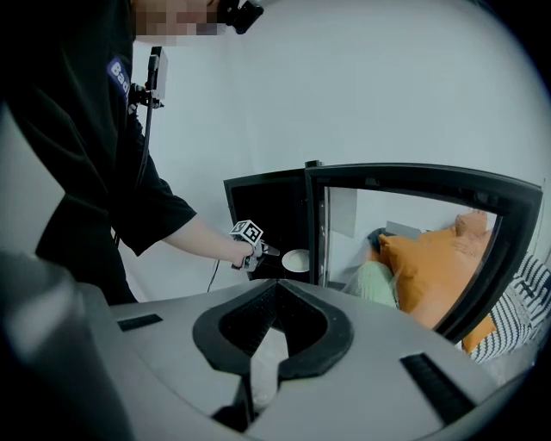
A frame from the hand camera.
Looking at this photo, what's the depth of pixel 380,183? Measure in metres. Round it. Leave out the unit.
0.15

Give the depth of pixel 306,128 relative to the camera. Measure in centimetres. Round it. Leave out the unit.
71

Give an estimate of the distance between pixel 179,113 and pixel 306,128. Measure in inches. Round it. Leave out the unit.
31

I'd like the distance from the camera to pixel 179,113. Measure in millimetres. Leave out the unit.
528

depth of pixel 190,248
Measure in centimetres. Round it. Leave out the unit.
32

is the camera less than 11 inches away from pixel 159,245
No

